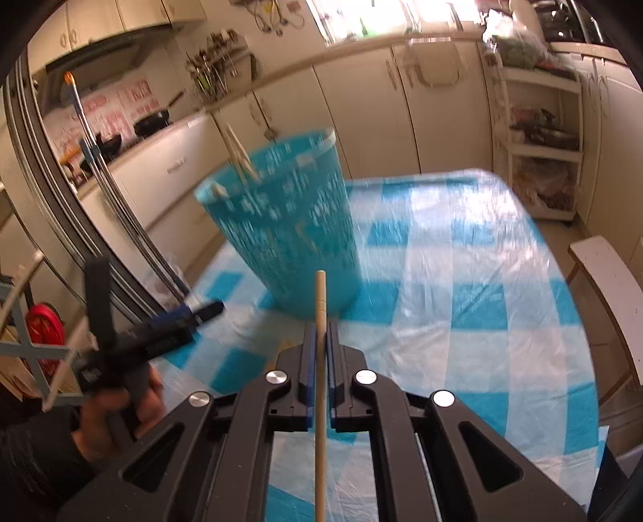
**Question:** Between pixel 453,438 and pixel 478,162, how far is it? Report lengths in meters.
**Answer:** The distance of pixel 478,162 from pixel 453,438 is about 1.210 meters.

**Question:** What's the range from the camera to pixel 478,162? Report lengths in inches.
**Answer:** The camera sees pixel 478,162 at a depth of 35.1 inches.

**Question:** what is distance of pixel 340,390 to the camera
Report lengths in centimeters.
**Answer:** The estimated depth of pixel 340,390 from the camera is 7.6 centimeters.

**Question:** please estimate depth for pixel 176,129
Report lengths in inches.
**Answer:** In camera coordinates, pixel 176,129 has a depth of 39.2 inches.

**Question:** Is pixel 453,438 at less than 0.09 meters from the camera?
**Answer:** yes

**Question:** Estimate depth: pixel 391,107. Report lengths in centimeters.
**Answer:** The z-distance from the camera to pixel 391,107 is 88.7 centimeters.

